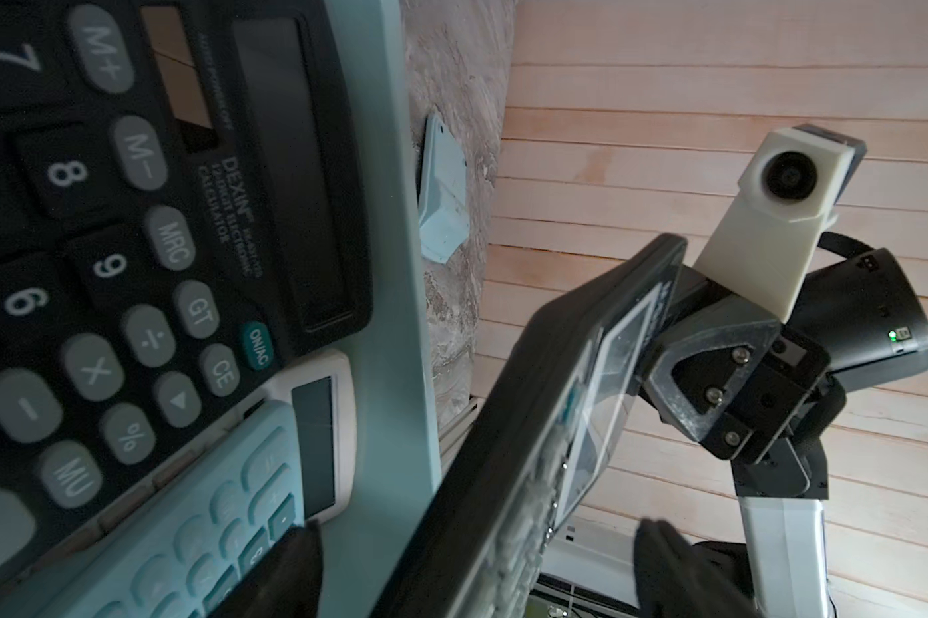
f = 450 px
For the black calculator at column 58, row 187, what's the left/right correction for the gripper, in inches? 3.6 in left
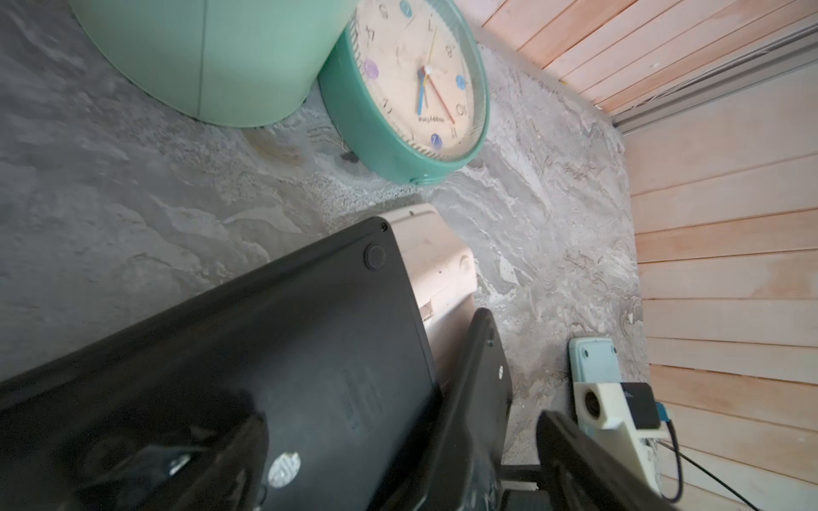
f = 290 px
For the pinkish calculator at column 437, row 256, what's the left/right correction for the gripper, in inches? 0.9 in right
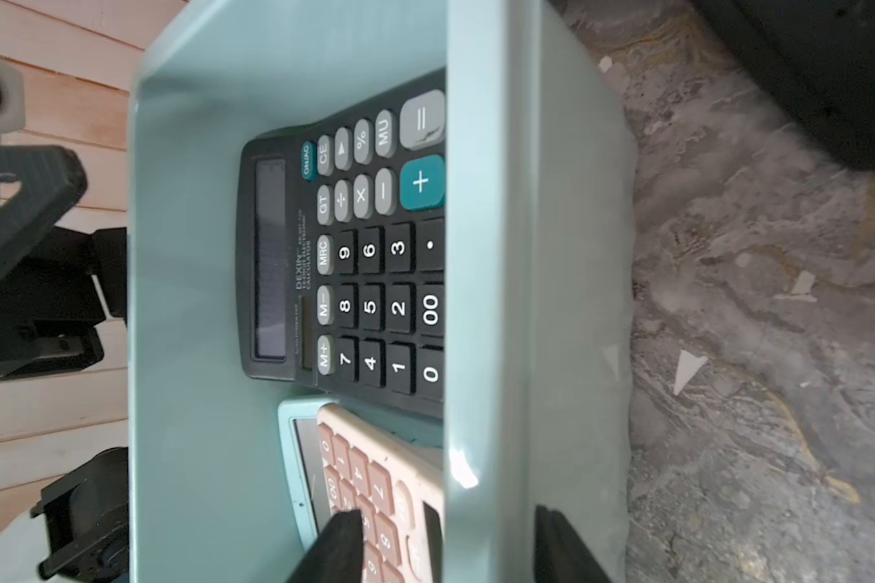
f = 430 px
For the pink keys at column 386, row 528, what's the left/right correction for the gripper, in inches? 1.0 in left
